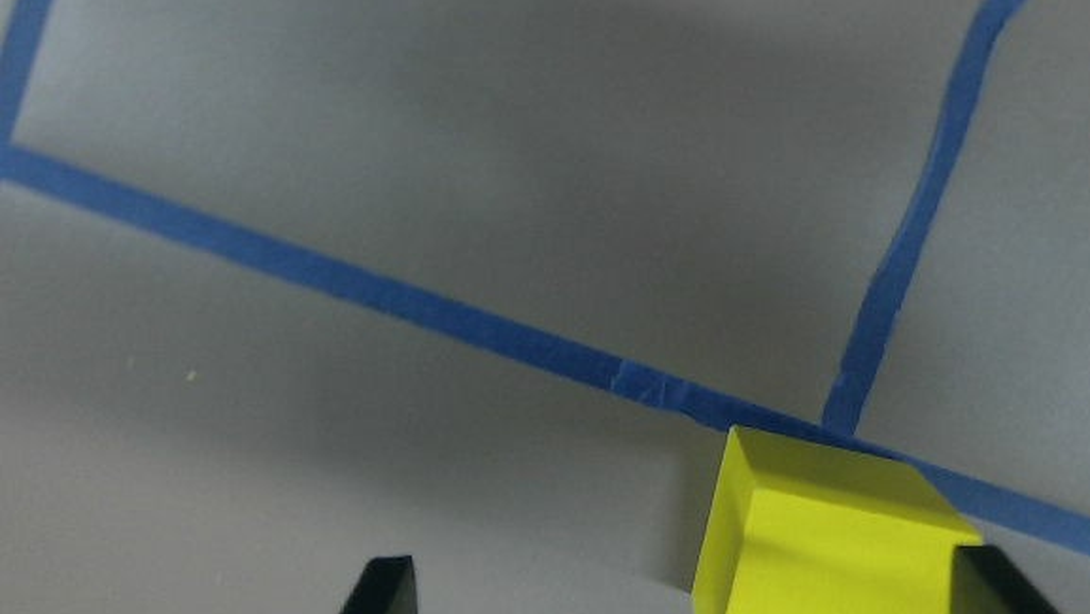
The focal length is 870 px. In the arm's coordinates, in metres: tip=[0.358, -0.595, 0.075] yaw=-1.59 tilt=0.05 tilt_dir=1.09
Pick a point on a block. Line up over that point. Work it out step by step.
Block: pixel (820, 588)
Spot straight below the gripper: (669, 444)
Gap right in the image: about 0.031 m
Gap up in the image: about -0.017 m
Image right, in the arm's axes = (cos(yaw), sin(yaw)) = (cos(-1.59), sin(-1.59)) = (-0.019, -1.000)
Image up, in the arm's axes = (-sin(yaw), cos(yaw)) = (1.000, -0.019)
Move = gap right * image right + gap up * image up = 0.031 * (-0.019, -1.000) + (-0.017) * (1.000, -0.019) = (-0.018, -0.031) m
Goal = tip + move = (0.358, -0.595) + (-0.018, -0.031) = (0.340, -0.626) m
Distance to move = sqrt((-0.018)^2 + (-0.031)^2) = 0.036 m
Already lined up (within 0.02 m)? 0.036 >= 0.02, so no
